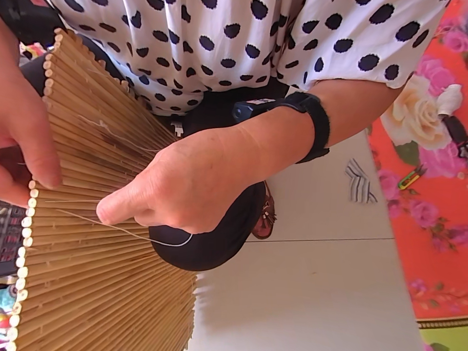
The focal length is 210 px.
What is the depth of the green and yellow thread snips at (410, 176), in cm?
65.9
